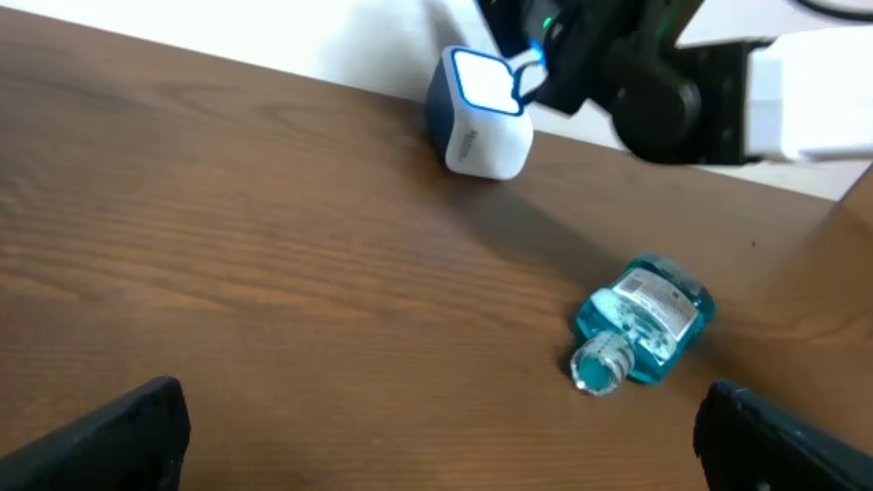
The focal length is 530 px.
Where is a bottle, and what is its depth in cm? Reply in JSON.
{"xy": [648, 313], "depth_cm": 36.7}
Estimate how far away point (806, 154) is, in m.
0.240
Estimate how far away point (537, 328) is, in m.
0.380
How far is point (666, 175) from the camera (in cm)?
72.4
